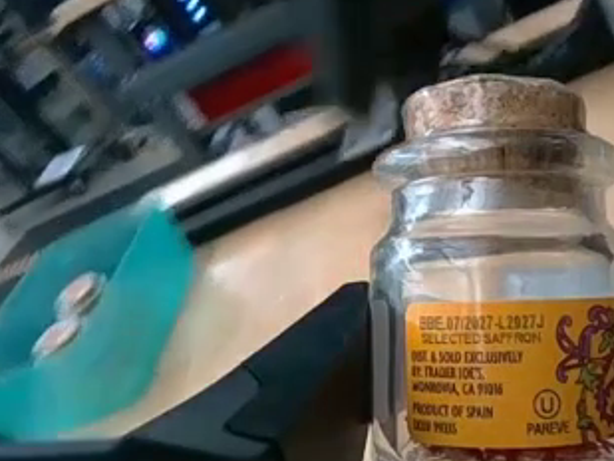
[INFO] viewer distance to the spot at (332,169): 22.1in
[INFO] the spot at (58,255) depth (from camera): 24.5in
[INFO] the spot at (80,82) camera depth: 180.7in
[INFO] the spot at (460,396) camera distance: 3.1in
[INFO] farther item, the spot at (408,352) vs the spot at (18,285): The spot at (18,285)
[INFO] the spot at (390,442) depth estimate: 3.4in
